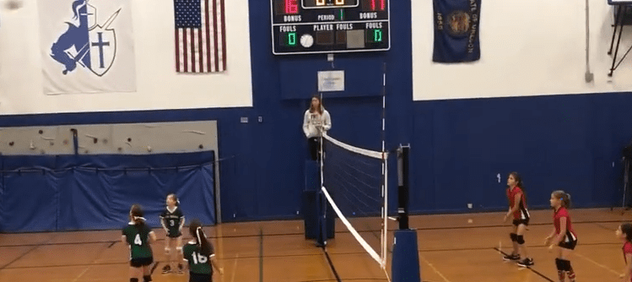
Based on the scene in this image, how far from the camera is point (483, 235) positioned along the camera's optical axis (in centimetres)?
2012

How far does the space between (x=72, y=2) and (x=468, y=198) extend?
12.6 m

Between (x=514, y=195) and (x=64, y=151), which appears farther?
(x=64, y=151)

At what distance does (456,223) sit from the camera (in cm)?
2257

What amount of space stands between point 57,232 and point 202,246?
41.9 ft

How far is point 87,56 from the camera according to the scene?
23.6 metres

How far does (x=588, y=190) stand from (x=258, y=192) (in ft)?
31.3

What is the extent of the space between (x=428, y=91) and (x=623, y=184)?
624 centimetres

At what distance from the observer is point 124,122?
2380 cm

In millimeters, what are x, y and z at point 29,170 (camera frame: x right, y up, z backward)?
(-7873, -801, -22965)

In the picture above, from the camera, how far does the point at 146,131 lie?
77.7 ft

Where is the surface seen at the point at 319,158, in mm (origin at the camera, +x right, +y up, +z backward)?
(77, -410, -19829)

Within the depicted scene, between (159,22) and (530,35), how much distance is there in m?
10.5

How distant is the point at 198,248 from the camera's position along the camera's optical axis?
11.4 metres

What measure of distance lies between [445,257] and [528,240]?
297cm

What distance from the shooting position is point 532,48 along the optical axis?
2423 cm

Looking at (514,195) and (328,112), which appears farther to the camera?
(328,112)

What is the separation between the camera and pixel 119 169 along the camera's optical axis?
23.1 meters

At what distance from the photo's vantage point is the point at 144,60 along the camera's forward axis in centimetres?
2377

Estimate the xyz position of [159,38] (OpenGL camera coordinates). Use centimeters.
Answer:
(-445, 290, -2380)
